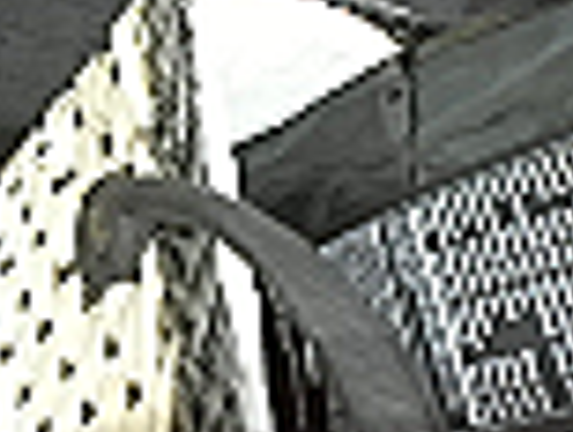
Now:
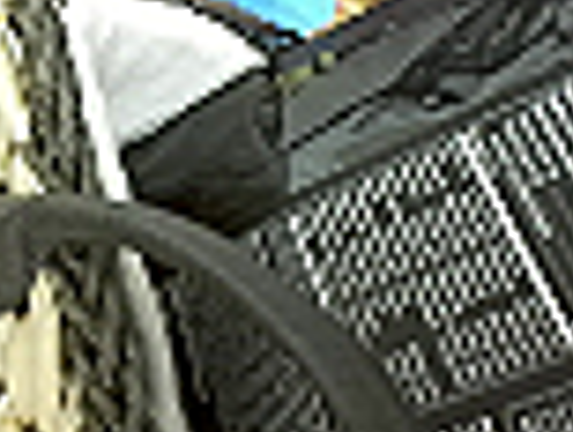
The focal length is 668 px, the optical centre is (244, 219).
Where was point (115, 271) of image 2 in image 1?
[211, 253]
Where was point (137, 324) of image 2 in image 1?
[226, 302]
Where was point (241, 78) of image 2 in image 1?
[373, 71]
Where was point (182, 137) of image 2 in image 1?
[309, 130]
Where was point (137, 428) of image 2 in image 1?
[220, 398]
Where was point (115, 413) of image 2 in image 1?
[202, 383]
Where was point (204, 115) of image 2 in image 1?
[333, 108]
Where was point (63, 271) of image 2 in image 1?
[169, 247]
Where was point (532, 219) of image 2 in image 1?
out of view
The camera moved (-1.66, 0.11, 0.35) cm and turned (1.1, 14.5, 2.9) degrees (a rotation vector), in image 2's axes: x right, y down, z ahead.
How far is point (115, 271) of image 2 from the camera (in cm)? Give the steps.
Same point in image 1: (211, 253)
Lens distortion: small
Corrected for the turn = (211, 253) rotated by (-1.1, -14.5, -2.9) degrees = (38, 274)
Disparity in x = 38 - 115 = -77 px
Pixels from centre = 38 - 244 = -206 px
Depth = (focal length * move right - pixels from centre * move ahead) / disparity = (668 * (-1.66) - (-206) * 0.35) / (-77) = (-1108.88 - (-72.1)) / (-77) = -1036.78 / (-77) = 13.5 cm
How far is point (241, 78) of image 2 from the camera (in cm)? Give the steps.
Same point in image 1: (373, 71)
Lens distortion: small
Corrected for the turn = (373, 71) rotated by (-1.1, -14.5, -2.9) degrees = (195, 85)
Disparity in x = 195 - 241 = -46 px
Pixels from centre = 195 - 244 = -49 px
Depth = (focal length * move right - pixels from centre * move ahead) / disparity = (668 * (-1.66) - (-49) * 0.35) / (-46) = (-1108.88 - (-17.15)) / (-46) = -1091.73 / (-46) = 23.7 cm
